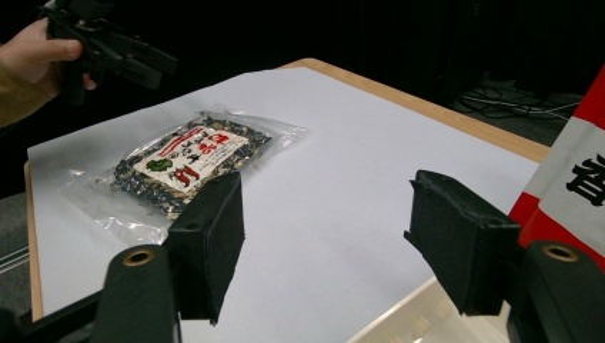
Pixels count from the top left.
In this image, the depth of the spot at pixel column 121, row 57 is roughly 35.8 cm.
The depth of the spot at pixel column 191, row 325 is 25.1 cm.
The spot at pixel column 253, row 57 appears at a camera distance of 127.1 cm.
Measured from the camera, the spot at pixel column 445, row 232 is 8.2 cm away.
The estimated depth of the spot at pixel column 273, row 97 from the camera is 55.1 cm.
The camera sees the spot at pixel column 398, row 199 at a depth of 34.2 cm.
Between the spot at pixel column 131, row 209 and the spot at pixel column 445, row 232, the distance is 34.0 cm.
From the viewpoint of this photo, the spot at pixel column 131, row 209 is 33.7 cm away.
